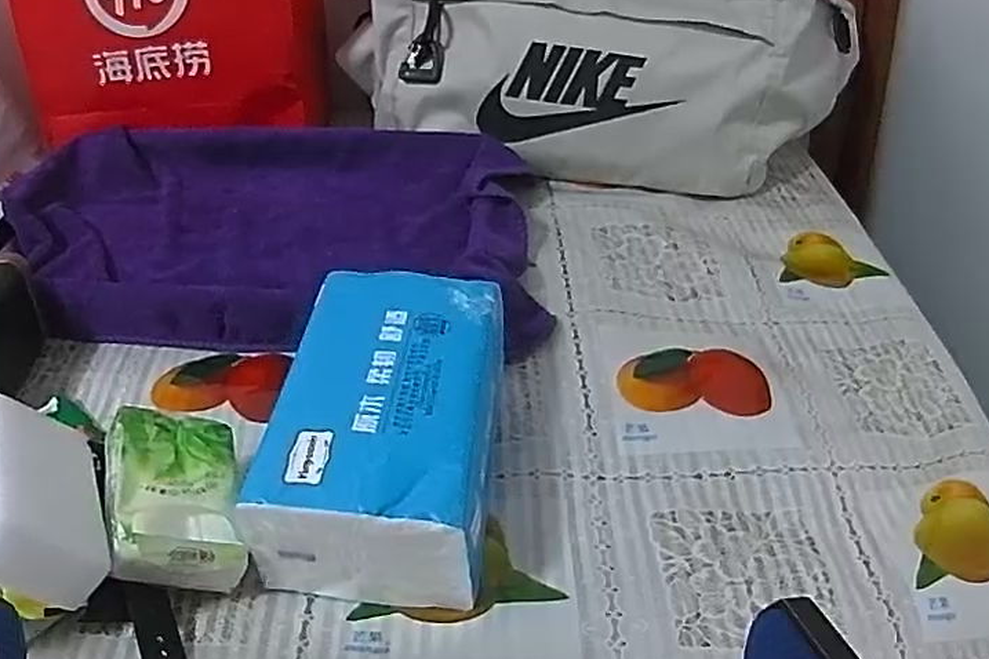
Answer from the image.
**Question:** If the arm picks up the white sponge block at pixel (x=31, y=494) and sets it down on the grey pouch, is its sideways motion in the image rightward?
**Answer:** yes

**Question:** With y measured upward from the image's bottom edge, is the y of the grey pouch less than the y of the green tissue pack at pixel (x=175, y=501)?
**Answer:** no

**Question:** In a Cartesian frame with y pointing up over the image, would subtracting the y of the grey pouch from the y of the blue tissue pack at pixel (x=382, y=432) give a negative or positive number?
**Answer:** negative

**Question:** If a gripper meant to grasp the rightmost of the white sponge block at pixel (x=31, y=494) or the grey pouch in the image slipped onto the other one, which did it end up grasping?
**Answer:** the white sponge block

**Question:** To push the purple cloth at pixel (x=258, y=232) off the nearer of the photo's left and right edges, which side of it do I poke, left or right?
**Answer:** right

